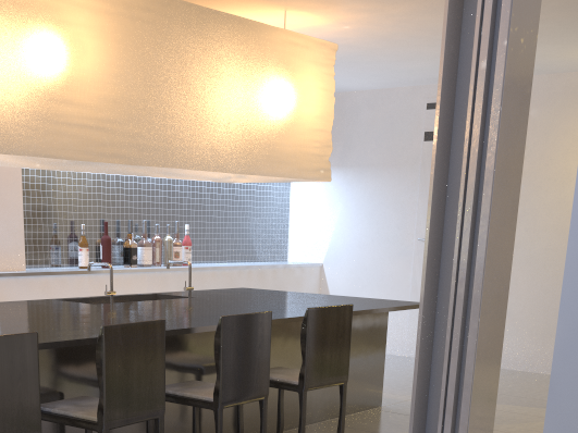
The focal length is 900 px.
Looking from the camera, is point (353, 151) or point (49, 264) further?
point (353, 151)

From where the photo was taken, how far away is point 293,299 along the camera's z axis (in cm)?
304

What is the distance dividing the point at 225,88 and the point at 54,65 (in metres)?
0.61

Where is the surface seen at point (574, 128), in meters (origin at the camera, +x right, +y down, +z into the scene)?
(1.16, -0.32, 4.05)

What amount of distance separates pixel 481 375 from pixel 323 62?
1.31 metres

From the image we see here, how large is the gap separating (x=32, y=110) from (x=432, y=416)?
1.22 metres

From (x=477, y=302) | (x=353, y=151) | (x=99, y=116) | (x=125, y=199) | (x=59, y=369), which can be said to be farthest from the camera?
(x=353, y=151)

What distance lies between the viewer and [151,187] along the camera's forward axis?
4.11 metres

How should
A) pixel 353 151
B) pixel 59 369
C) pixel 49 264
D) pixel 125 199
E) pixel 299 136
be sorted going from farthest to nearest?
pixel 353 151 > pixel 125 199 > pixel 49 264 > pixel 299 136 > pixel 59 369

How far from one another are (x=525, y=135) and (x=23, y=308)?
1358mm

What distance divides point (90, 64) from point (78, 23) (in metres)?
0.09

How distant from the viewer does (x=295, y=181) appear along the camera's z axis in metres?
3.27

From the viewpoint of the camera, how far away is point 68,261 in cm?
373

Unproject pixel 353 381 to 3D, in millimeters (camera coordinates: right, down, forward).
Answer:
(219, 538, 2999)

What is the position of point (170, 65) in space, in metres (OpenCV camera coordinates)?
(-0.32, -0.37, 2.57)

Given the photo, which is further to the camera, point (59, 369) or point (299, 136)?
point (299, 136)

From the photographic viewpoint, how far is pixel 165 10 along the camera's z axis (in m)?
2.57

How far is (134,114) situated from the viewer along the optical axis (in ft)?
8.11

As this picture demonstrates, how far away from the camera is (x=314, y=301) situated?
9.77 feet

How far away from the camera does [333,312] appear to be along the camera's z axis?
235 centimetres

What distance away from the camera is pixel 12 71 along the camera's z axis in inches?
85.5

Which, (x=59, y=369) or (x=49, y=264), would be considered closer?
(x=59, y=369)

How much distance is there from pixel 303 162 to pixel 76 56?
0.94 meters
